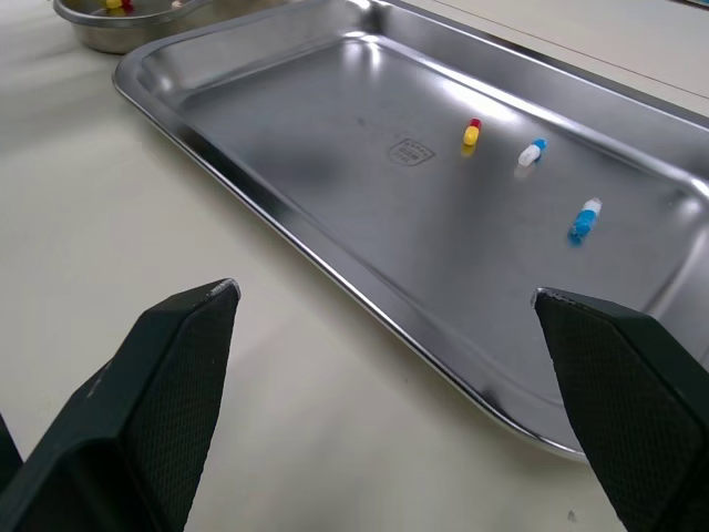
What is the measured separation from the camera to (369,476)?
0.415 ft

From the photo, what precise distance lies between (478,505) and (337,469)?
0.135 feet

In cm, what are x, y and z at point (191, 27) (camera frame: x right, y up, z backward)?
(-11.7, 17.1, -30.3)

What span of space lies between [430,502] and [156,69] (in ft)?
0.86

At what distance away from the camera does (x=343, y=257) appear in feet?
0.51

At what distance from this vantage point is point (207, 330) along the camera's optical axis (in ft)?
0.26

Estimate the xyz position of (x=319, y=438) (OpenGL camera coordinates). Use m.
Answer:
(-0.011, -0.052, -0.133)

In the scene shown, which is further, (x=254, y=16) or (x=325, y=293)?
(x=254, y=16)

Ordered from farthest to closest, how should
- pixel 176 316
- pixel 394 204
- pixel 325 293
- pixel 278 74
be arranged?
pixel 278 74 > pixel 394 204 > pixel 325 293 > pixel 176 316

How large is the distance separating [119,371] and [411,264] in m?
0.14

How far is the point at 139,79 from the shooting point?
0.767 feet

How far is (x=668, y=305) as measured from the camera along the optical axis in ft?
0.57

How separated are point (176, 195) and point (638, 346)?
0.628 ft

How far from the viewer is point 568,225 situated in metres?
0.21

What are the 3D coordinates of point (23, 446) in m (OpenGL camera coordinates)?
(-0.097, -0.051, -0.125)

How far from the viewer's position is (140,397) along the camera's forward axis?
5.7 cm

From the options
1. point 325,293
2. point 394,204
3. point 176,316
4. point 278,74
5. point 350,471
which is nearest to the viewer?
point 176,316

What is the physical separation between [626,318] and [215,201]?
173 millimetres

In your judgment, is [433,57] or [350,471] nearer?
[350,471]

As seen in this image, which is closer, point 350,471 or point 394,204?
point 350,471

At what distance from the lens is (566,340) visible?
8.9 cm

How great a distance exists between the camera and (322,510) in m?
0.12

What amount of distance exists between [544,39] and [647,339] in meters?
0.39
